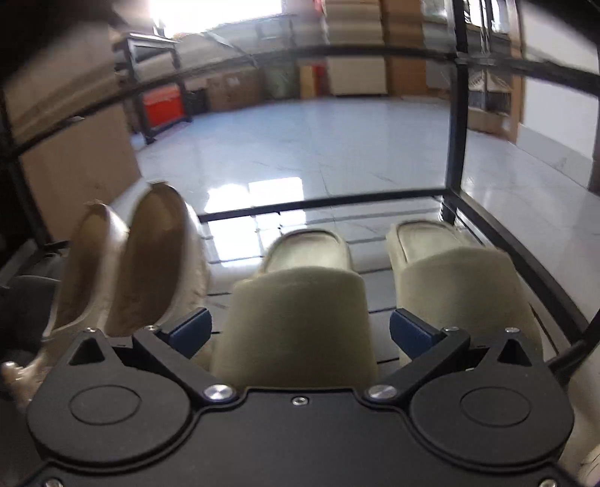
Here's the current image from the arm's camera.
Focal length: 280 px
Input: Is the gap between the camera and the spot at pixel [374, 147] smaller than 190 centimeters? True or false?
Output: true
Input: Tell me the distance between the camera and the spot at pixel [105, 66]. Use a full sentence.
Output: From where the picture was taken, the spot at pixel [105, 66] is about 54.0 centimeters away.
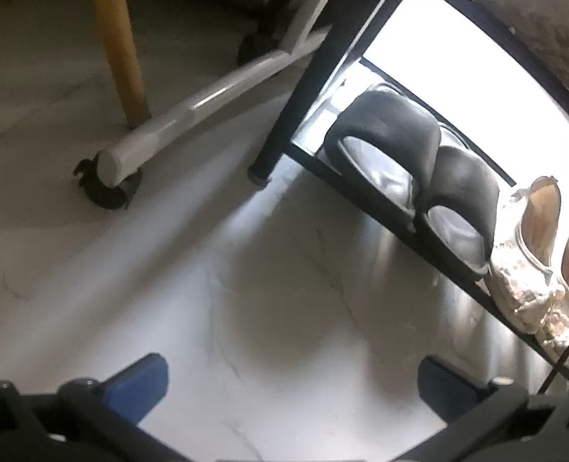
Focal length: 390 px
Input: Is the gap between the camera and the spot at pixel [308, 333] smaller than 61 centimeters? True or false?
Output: true
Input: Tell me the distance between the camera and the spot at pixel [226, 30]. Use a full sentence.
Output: From where the picture was taken, the spot at pixel [226, 30] is about 52.2 centimeters away.
